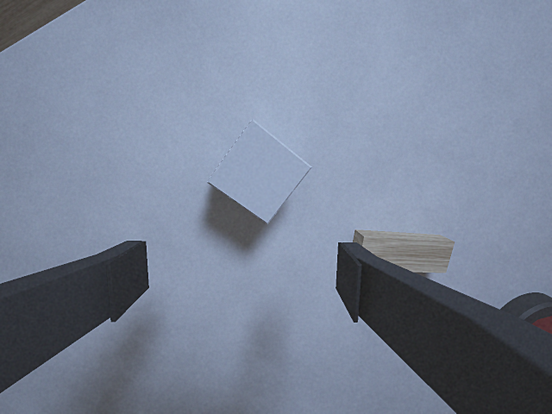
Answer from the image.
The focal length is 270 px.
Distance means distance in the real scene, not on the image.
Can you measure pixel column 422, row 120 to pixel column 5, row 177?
About 12.5 inches.
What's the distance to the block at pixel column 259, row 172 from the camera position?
About 6.5 inches.
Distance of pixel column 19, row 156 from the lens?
About 7.3 inches.
